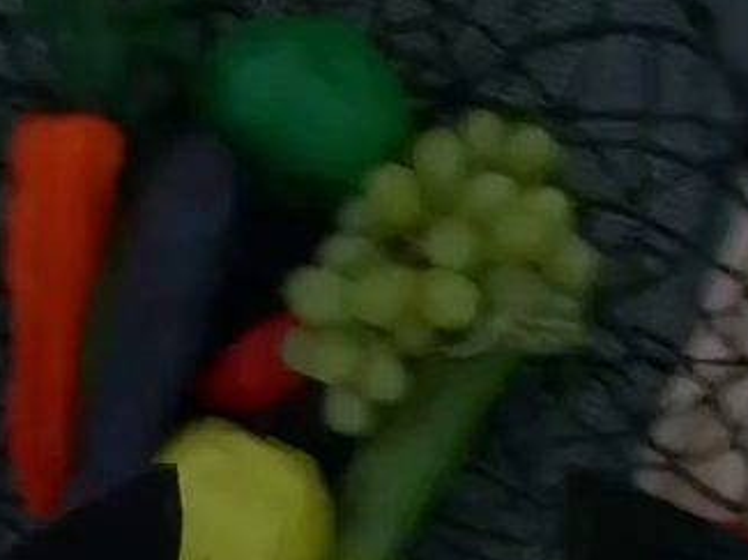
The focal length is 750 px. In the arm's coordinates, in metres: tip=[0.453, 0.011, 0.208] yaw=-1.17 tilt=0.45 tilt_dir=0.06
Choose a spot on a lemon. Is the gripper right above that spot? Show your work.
Lemon: pixel (249, 519)
Spot straight below the gripper: (277, 465)
Offset right in the picture ~ -0.010 m
Offset up in the picture ~ -0.018 m
Picture right, in the arm's axes = (cos(yaw), sin(yaw)) = (cos(-1.17), sin(-1.17)) = (0.390, -0.921)
Picture up, in the arm's axes = (-sin(yaw), cos(yaw)) = (0.921, 0.390)
Move = offset right * picture right + offset up * picture up = -0.010 * (0.390, -0.921) + (-0.018) * (0.921, 0.390) = (-0.020, 0.002) m
New position = tip + move = (0.453, 0.011) + (-0.020, 0.002) = (0.433, 0.013) m
Length of the move = sqrt((-0.020)**2 + 0.002**2) = 0.02010 m
Lined up (within 0.02 m)? 0.02010 >= 0.02, so no
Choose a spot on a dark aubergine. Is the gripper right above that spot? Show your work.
Dark aubergine: pixel (157, 300)
Spot straight below the gripper: (277, 465)
Offset right in the picture ~ -0.039 m
Offset up in the picture ~ 0.054 m
Picture right, in the arm's axes = (cos(yaw), sin(yaw)) = (cos(-1.17), sin(-1.17)) = (0.390, -0.921)
Picture up, in the arm's axes = (-sin(yaw), cos(yaw)) = (0.921, 0.390)
Move = offset right * picture right + offset up * picture up = -0.039 * (0.390, -0.921) + 0.054 * (0.921, 0.390) = (0.035, 0.057) m
New position = tip + move = (0.453, 0.011) + (0.035, 0.057) = (0.488, 0.068) m
Length of the move = sqrt(0.035**2 + 0.057**2) = 0.067 m
Lined up (within 0.02 m)? 0.067 >= 0.02, so no
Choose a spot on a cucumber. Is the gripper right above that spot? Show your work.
Cucumber: pixel (406, 466)
Spot straight below the gripper: (277, 465)
Offset right in the picture ~ 0.050 m
Offset up in the picture ~ -0.002 m
Picture right, in the arm's axes = (cos(yaw), sin(yaw)) = (cos(-1.17), sin(-1.17)) = (0.390, -0.921)
Picture up, in the arm's axes = (-sin(yaw), cos(yaw)) = (0.921, 0.390)
Move = offset right * picture right + offset up * picture up = 0.050 * (0.390, -0.921) + (-0.002) * (0.921, 0.390) = (0.018, -0.047) m
New position = tip + move = (0.453, 0.011) + (0.018, -0.047) = (0.471, -0.036) m
Length of the move = sqrt(0.018**2 + (-0.047)**2) = 0.050 m
Lined up (within 0.02 m)? 0.050 >= 0.02, so no
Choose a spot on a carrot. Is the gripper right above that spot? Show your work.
Carrot: pixel (58, 277)
Spot straight below the gripper: (277, 465)
Offset right in the picture ~ -0.072 m
Offset up in the picture ~ 0.062 m
Picture right, in the arm's axes = (cos(yaw), sin(yaw)) = (cos(-1.17), sin(-1.17)) = (0.390, -0.921)
Picture up, in the arm's axes = (-sin(yaw), cos(yaw)) = (0.921, 0.390)
Move = offset right * picture right + offset up * picture up = -0.072 * (0.390, -0.921) + 0.062 * (0.921, 0.390) = (0.029, 0.090) m
New position = tip + move = (0.453, 0.011) + (0.029, 0.090) = (0.482, 0.101) m
Length of the move = sqrt(0.029**2 + 0.090**2) = 0.095 m
Lined up (within 0.02 m)? 0.095 >= 0.02, so no
